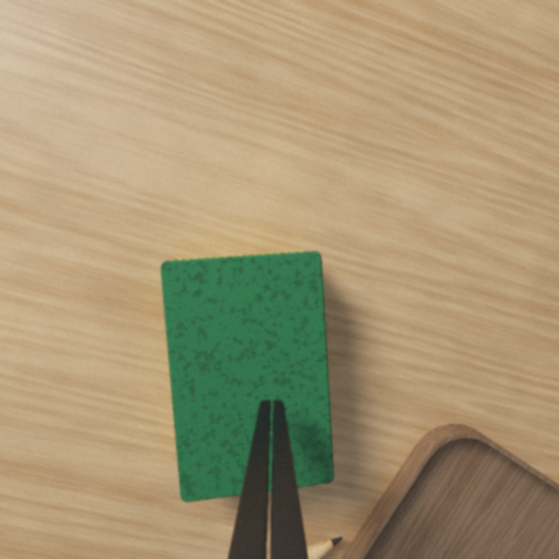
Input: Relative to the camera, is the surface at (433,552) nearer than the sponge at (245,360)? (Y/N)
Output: N
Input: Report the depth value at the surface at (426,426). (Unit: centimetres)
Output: The distance between the lens and the surface at (426,426) is 22.4 cm.
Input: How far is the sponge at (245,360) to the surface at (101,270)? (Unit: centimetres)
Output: The estimated distance from the surface at (101,270) to the sponge at (245,360) is 8.9 cm.
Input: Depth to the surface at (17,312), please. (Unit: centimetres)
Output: From the viewpoint of this photo, the surface at (17,312) is 19.4 cm away.
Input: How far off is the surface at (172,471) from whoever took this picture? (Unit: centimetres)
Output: The depth at the surface at (172,471) is 20.9 cm.
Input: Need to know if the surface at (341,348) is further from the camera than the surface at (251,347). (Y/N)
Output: Y
